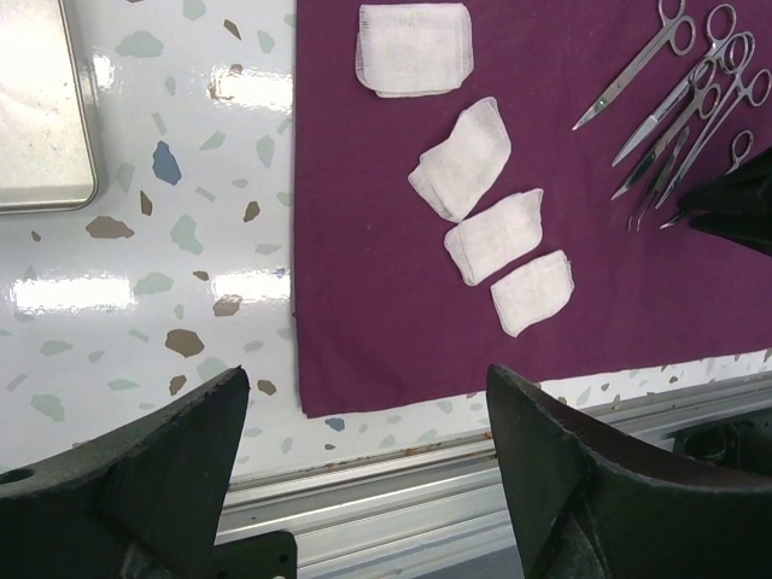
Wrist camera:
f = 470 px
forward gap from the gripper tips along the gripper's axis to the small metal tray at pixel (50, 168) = 11.4 centimeters
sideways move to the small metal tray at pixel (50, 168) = 15.6 centimeters left
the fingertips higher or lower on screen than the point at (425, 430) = higher
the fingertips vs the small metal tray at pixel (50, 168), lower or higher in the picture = lower
